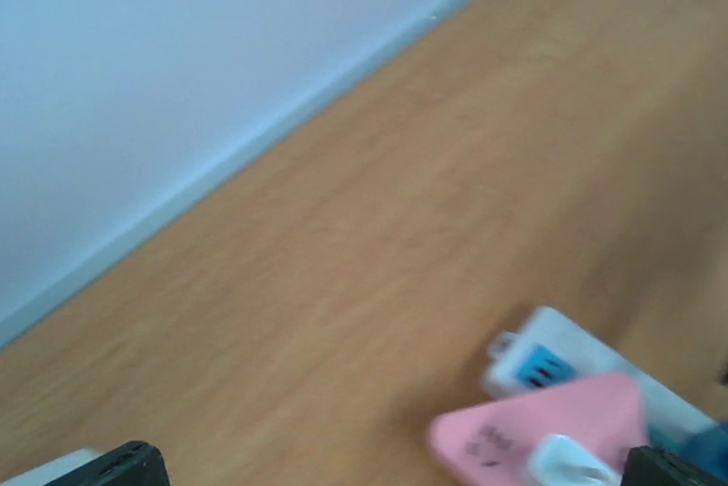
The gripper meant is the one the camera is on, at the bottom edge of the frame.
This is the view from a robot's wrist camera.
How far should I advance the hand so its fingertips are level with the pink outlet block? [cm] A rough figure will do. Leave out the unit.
16
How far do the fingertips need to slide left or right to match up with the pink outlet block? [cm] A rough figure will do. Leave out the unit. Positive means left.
-5
